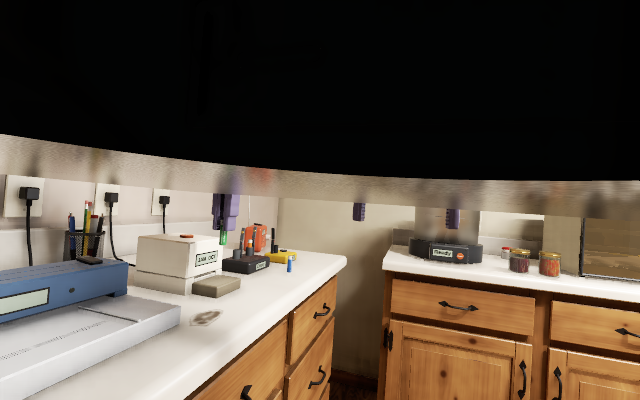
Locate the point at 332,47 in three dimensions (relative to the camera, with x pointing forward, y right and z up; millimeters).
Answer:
(135, 6, 70)

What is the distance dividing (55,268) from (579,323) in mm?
1467

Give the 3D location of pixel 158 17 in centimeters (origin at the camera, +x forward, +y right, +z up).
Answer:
(15.8, -8.7, 9.8)

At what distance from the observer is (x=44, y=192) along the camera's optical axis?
0.742m

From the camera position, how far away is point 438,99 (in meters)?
0.120

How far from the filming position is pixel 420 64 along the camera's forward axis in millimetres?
123

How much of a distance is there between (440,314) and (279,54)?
49.10 inches

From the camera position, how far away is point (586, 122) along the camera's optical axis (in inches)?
4.13

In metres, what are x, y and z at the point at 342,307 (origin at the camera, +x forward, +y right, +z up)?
(1.897, 0.145, -0.694)

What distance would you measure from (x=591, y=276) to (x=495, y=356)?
0.477 metres

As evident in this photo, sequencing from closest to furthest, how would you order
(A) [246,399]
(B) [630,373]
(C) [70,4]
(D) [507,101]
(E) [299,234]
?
(D) [507,101] → (C) [70,4] → (A) [246,399] → (B) [630,373] → (E) [299,234]

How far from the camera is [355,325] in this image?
6.128 feet

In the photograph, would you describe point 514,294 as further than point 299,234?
No

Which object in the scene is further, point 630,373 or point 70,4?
point 630,373

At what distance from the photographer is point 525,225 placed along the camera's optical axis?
5.306ft

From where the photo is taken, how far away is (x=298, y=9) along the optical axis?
0.461 feet

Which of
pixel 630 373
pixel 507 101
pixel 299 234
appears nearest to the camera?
pixel 507 101

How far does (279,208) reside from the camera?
2055 mm

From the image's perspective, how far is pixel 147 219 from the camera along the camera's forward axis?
40.91 inches

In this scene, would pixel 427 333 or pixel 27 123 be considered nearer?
pixel 27 123

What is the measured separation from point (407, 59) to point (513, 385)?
54.52 inches

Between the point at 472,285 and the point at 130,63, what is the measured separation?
128.2 cm

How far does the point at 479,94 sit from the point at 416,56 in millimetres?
30
